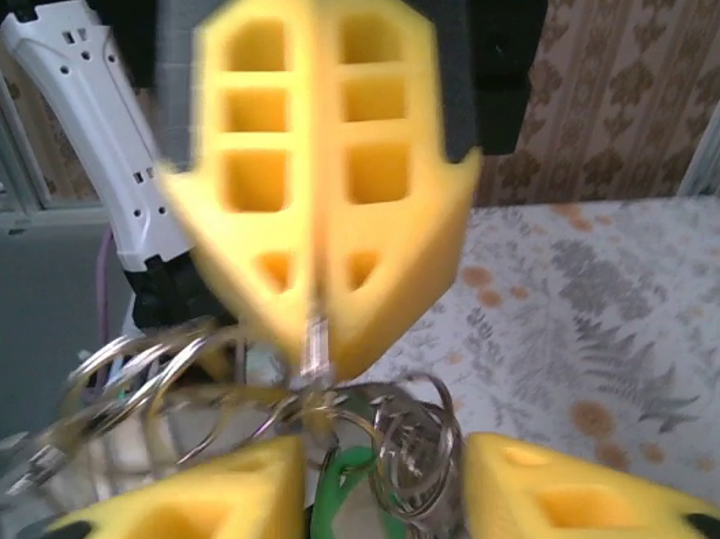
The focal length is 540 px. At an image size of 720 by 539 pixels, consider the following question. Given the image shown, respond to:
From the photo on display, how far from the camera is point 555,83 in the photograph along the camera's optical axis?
28.90 inches

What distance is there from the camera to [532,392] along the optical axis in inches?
20.45

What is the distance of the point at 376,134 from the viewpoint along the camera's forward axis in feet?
0.276

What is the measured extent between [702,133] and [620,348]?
1.558ft

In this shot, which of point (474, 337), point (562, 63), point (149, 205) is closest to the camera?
point (149, 205)

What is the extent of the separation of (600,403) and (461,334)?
152mm

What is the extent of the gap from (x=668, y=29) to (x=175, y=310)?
2.385 feet

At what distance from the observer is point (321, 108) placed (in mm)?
86

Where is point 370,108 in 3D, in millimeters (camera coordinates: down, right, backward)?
(-27, 2, -90)

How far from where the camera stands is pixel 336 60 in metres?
0.088

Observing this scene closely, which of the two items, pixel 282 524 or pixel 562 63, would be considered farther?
pixel 562 63

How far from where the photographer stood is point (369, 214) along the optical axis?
8.2 centimetres

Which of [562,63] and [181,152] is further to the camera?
[562,63]

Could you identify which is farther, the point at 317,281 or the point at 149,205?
the point at 149,205

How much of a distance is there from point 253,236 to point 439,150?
3.2 centimetres

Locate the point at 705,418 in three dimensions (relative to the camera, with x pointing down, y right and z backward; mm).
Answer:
(143, 332, -498)

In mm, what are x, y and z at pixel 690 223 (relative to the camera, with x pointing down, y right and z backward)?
(-67, 480, -749)

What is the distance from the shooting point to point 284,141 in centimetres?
8.4

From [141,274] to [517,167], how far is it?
59.6cm

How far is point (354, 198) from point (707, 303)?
676 mm

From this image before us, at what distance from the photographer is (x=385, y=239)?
81 millimetres

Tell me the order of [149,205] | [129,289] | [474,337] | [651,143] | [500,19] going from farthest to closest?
[651,143]
[129,289]
[474,337]
[149,205]
[500,19]

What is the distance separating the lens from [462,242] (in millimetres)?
92
